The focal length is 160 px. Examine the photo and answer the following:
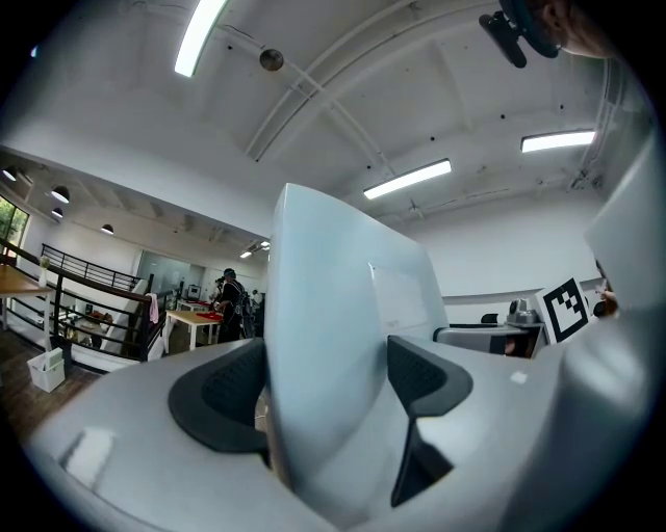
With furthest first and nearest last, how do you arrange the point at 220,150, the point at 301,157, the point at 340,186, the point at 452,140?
1. the point at 340,186
2. the point at 301,157
3. the point at 220,150
4. the point at 452,140

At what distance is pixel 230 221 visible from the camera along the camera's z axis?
2.00 m

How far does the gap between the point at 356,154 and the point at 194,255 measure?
662.0cm

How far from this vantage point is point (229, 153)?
6.466 ft

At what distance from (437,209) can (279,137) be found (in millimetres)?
3172

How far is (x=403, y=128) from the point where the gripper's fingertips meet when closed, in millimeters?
2664

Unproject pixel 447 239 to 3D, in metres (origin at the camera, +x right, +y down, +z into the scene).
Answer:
(2.320, -0.452, 2.594)

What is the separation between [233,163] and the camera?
6.665 ft

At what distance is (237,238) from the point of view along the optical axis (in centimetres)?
560.9

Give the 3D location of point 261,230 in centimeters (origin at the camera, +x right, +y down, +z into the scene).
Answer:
(-104.8, -51.8, 235.0)

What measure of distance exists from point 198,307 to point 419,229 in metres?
5.87

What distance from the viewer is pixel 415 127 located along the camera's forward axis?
1580mm

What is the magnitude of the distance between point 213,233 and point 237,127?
5.01 m

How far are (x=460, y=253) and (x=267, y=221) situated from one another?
346.5 cm

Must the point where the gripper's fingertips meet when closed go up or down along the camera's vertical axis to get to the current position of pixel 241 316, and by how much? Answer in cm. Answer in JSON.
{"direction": "down", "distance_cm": 85.2}

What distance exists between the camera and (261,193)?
2389 millimetres

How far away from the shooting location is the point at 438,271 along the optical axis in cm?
261.0

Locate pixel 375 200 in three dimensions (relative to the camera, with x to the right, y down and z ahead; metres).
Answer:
(0.993, -1.330, 3.110)

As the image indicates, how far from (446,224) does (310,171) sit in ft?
9.41

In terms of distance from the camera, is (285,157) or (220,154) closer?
(220,154)

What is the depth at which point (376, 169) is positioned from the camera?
2.42m

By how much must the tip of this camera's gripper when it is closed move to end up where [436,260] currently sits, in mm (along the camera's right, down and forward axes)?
(2085, -101, 2571)

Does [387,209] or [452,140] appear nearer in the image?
[452,140]

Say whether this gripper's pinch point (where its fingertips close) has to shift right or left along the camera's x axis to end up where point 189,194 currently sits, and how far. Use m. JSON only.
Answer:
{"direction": "left", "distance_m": 1.836}

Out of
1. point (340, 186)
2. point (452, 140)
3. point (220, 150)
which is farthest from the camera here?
point (340, 186)

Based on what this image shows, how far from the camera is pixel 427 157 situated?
194.5cm

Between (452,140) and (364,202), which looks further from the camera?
(364,202)
